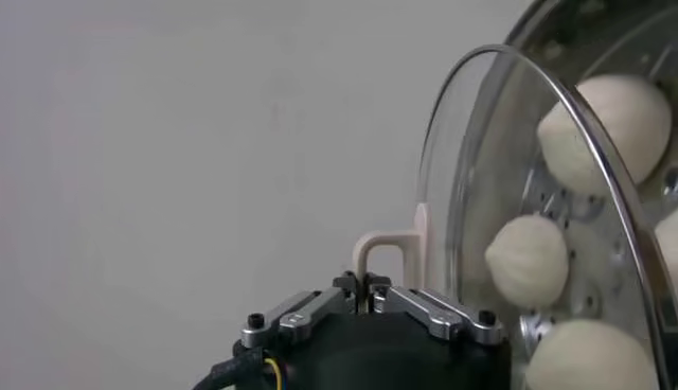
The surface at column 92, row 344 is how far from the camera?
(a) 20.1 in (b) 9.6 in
(a) 20.1 in

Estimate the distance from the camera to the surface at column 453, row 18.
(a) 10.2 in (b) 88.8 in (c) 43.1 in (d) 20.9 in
(d) 20.9 in

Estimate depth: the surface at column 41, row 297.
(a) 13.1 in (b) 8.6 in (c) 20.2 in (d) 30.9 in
(c) 20.2 in

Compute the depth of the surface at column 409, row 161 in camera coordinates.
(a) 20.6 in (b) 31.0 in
(a) 20.6 in

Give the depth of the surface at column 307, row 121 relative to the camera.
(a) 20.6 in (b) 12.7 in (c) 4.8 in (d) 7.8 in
(a) 20.6 in

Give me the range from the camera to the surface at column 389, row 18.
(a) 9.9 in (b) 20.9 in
(b) 20.9 in

